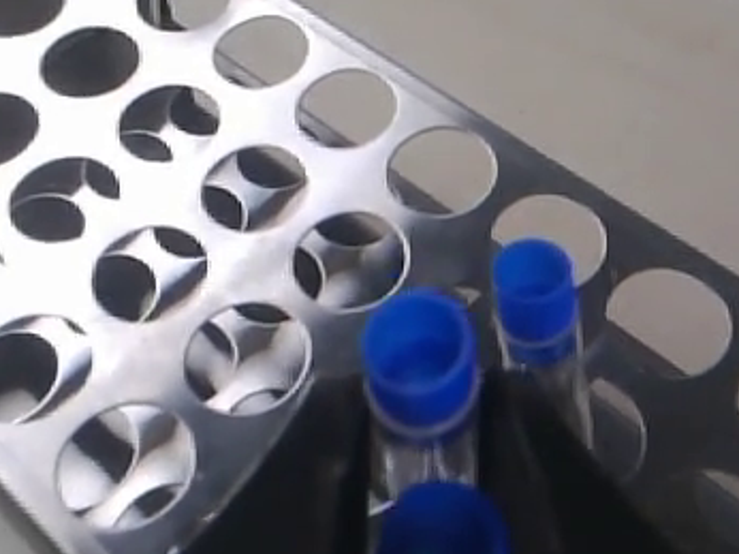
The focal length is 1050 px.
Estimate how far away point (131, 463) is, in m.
0.180
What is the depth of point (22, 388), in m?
0.185
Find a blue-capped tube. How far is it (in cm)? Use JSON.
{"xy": [530, 272], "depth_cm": 15.0}
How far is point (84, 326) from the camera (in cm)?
18.7
